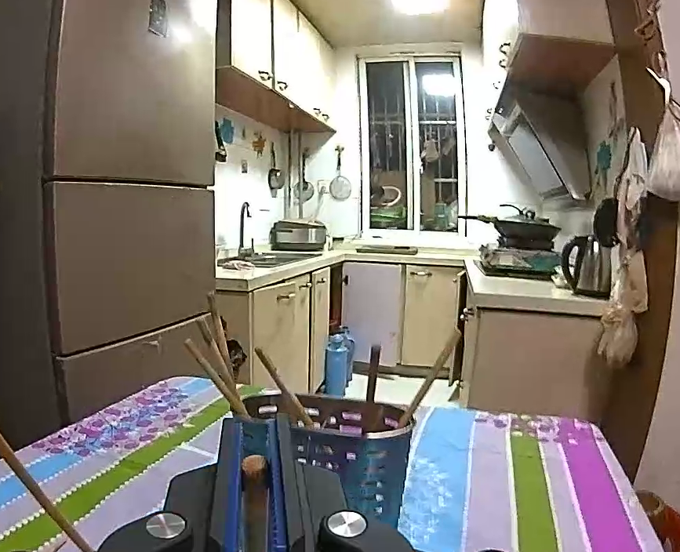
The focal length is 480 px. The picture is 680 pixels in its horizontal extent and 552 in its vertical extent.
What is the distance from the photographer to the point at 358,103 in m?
3.466

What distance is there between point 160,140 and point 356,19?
233.1 cm

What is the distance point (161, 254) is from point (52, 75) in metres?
0.497

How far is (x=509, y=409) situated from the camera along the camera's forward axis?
1.553 m

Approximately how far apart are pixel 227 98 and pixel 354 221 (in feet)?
4.738

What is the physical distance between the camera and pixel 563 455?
0.579 m

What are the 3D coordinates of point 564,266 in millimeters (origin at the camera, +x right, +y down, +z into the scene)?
(803, -41, 1592)

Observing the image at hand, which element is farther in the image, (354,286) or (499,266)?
(354,286)

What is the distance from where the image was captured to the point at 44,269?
801mm

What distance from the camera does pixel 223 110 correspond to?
8.448 feet

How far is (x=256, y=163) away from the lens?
120.38 inches

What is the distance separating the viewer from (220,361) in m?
0.366

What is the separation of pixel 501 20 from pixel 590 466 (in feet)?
6.022

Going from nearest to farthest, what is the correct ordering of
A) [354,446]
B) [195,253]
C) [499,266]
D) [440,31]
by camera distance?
[354,446]
[195,253]
[499,266]
[440,31]

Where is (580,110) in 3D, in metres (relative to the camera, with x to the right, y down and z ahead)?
(1.142, -0.765, 1.962)

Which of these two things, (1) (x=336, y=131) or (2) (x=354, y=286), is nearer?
(2) (x=354, y=286)

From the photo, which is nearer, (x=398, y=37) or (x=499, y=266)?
(x=499, y=266)

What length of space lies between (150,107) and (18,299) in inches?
20.75

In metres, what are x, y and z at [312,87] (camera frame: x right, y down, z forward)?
(-0.138, -1.182, 2.878)

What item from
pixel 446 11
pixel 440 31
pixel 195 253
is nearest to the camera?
pixel 195 253

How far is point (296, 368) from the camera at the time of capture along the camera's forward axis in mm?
2293

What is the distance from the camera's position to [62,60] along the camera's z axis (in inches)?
29.61

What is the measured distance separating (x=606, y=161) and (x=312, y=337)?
1674 mm
